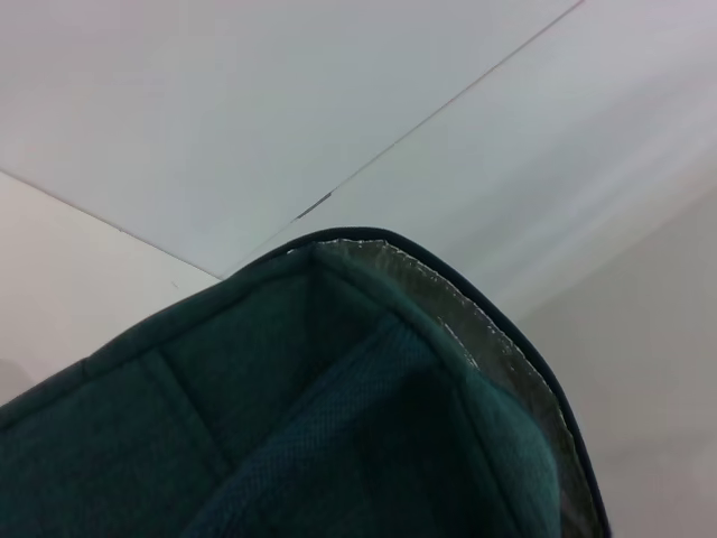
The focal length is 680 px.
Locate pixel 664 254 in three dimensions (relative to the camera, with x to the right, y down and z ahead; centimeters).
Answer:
(73.0, -4.0, 160.6)

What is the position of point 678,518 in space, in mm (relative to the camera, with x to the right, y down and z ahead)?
(741, 559, 1562)

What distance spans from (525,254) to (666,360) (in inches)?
23.72

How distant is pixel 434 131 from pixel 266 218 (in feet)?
0.632

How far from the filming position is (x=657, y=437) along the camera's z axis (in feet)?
5.206

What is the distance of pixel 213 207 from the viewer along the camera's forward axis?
59.6 centimetres

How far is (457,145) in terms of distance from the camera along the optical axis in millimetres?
743

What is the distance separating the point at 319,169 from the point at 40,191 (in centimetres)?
24.9

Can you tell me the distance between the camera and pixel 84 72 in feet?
1.352

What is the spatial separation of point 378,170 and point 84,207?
29.9 cm

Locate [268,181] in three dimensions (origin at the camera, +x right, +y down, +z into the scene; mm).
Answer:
(-74, -81, 607)

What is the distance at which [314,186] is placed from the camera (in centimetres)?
65.6

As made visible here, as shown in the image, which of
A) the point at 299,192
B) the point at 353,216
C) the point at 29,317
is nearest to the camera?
the point at 29,317

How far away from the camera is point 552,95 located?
766 mm

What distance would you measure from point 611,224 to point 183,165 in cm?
105.9

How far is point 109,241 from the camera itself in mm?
524

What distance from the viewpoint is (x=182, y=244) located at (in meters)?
0.617

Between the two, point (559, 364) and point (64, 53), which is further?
point (559, 364)

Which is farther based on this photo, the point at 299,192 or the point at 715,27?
the point at 715,27

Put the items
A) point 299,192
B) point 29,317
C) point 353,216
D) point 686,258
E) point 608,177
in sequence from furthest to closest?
point 686,258 → point 608,177 → point 353,216 → point 299,192 → point 29,317

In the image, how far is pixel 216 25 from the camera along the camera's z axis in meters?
0.436

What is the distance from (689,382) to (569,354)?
0.266m

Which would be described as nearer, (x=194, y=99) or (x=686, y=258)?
(x=194, y=99)
